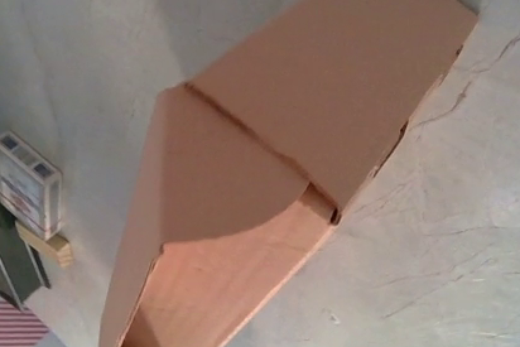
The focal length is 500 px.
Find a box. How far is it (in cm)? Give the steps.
Position in the image: (261, 149)
Edges: (153, 109), (323, 240)
Size in the image = √((323 − 153)² + (240 − 109)²) = 215 px
Real size ≈ 4.5 cm
Distance = focal length × real size / size in the image = 500 × 4.5 / 215 = 10.5 cm
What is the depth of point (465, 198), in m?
0.194
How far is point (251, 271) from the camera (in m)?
0.122
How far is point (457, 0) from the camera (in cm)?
15.4
